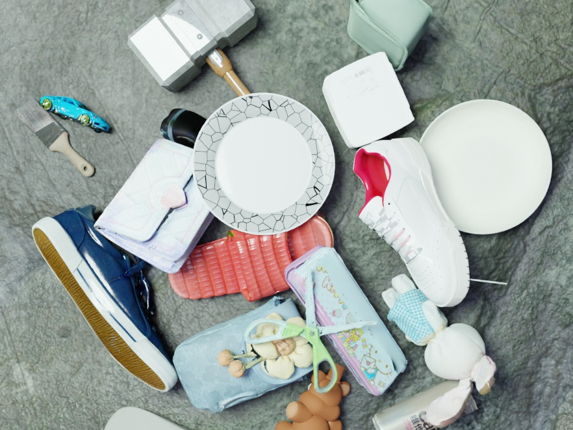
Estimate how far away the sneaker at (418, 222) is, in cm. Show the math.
Edge pixels: (376, 141), (449, 307)
Actual size across the line of sight ≈ 23.3 cm
Size in the image = √((449 - 376)² + (307 - 141)²) = 181 px
Focal length ≈ 600 px
Depth = focal length × actual size / size in the image = 600 × 23.3 / 181 = 77.2 cm
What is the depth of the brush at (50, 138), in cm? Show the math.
Edge pixels: (24, 104), (92, 176)
Actual size across the line of sight ≈ 14.7 cm
Size in the image = √((92 - 24)² + (176 - 104)²) = 99 px
Depth = focal length × actual size / size in the image = 600 × 14.7 / 99 = 89.1 cm
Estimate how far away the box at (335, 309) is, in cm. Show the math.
Edge pixels: (302, 255), (392, 382)
Actual size across the line of sight ≈ 21.0 cm
Size in the image = √((392 - 302)² + (382 - 255)²) = 156 px
Depth = focal length × actual size / size in the image = 600 × 21.0 / 156 = 80.8 cm
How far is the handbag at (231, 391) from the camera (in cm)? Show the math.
Edge pixels: (177, 373), (301, 315)
Actual size across the line of sight ≈ 18.5 cm
Size in the image = √((301 - 177)² + (373 - 315)²) = 137 px
Depth = focal length × actual size / size in the image = 600 × 18.5 / 137 = 81.0 cm
